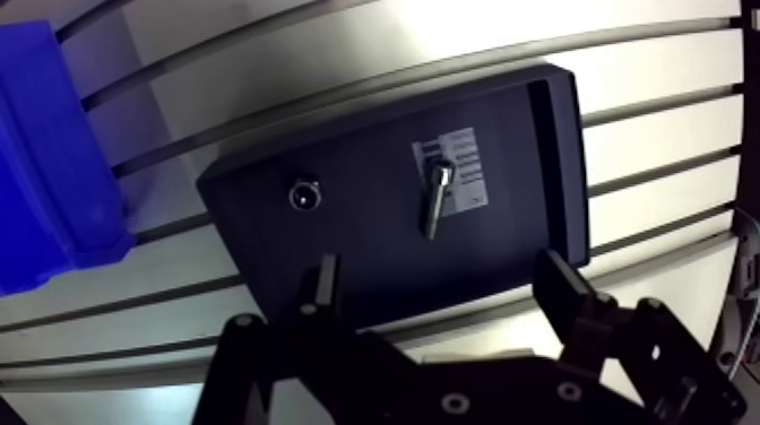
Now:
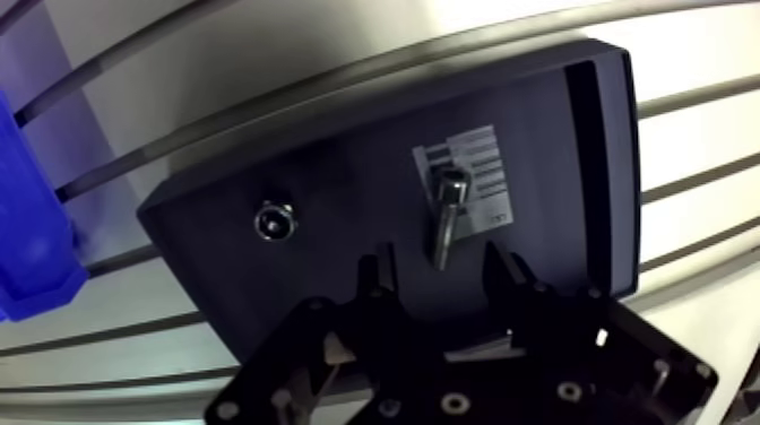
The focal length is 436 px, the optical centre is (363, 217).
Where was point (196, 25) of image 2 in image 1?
[252, 41]
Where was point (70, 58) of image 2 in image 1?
[141, 57]
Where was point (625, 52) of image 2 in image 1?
[571, 74]
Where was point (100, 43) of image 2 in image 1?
[169, 48]
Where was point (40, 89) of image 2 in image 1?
[109, 81]
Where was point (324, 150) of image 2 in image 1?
[345, 142]
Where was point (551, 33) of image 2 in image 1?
[519, 59]
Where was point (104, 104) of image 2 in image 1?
[168, 97]
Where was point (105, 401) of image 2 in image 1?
[124, 369]
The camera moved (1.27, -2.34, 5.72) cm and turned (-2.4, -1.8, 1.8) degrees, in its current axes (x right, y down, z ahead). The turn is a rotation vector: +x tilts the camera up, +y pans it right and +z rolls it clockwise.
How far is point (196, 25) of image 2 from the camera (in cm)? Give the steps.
Same point in image 1: (252, 41)
Lens distortion: too large to triangulate
Estimated depth ≈ 15.8 cm
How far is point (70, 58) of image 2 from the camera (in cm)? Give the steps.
Same point in image 1: (141, 57)
Lens distortion: too large to triangulate
Estimated depth ≈ 16.1 cm
